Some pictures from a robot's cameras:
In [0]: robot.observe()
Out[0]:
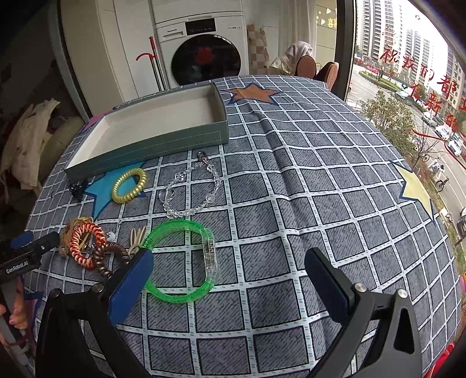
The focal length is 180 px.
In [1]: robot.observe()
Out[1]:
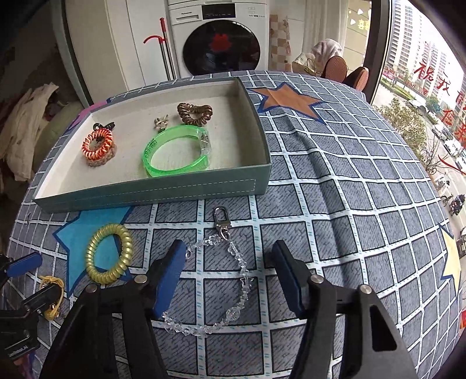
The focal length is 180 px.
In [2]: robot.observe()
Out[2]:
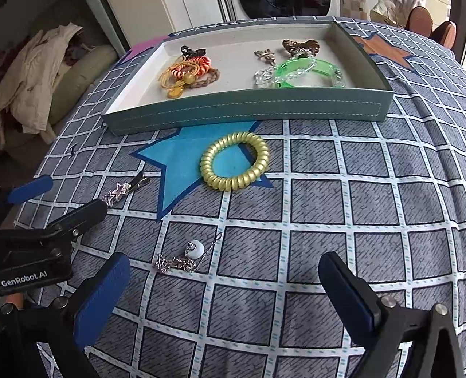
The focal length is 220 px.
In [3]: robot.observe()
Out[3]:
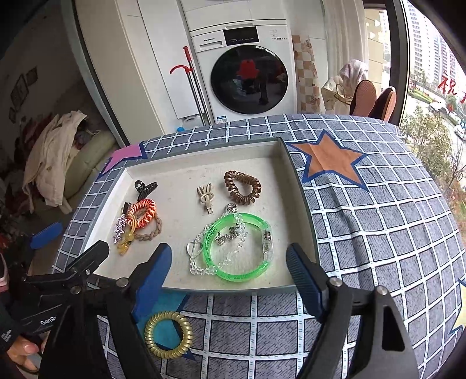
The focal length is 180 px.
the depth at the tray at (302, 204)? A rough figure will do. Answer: ~18 centimeters
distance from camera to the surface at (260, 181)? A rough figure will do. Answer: ~25 centimeters
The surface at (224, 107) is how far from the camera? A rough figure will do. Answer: ~111 centimeters
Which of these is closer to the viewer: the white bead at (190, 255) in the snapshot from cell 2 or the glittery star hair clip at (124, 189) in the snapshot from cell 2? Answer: the white bead
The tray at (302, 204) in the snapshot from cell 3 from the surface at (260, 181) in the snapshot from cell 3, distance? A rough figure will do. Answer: ~8 centimeters
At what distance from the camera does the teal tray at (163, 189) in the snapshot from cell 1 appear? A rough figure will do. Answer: ~13 centimeters
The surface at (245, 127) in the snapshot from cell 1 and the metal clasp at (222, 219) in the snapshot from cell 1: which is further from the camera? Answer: the surface at (245, 127) in the snapshot from cell 1
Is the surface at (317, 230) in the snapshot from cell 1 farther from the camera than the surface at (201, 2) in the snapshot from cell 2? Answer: nope
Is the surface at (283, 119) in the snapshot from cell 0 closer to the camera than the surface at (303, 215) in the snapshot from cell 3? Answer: nope
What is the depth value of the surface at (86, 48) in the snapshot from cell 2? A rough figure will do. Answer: ~83 centimeters
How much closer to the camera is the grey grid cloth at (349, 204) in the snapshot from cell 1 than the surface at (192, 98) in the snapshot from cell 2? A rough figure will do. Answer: 4 centimeters
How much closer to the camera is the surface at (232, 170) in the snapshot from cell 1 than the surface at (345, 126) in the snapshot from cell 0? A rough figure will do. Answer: 14 centimeters
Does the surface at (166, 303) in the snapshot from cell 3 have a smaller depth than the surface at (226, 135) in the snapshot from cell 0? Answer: yep
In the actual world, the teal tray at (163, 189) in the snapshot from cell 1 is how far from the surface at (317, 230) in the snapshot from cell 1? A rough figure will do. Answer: ~13 centimeters
